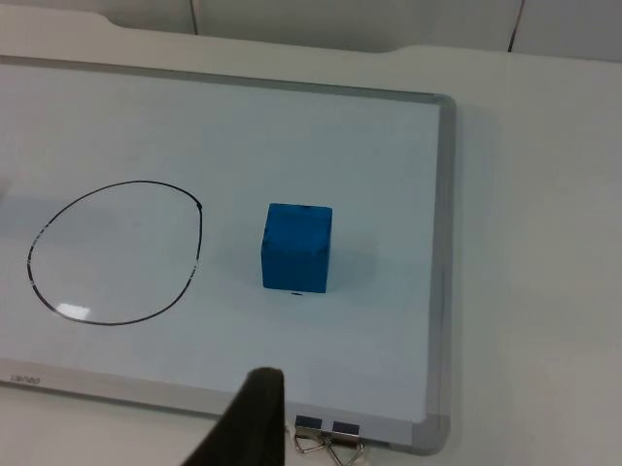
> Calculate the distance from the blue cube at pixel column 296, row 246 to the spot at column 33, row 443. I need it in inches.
approx 8.7 inches
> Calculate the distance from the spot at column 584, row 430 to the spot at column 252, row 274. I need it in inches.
approx 10.4 inches
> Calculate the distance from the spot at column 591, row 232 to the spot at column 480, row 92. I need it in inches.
approx 8.4 inches
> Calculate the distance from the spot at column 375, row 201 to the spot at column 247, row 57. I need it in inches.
approx 11.0 inches
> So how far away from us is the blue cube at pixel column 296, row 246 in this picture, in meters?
Looks like 0.432 meters.
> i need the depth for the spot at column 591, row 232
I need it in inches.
It's roughly 20.2 inches from the lens.
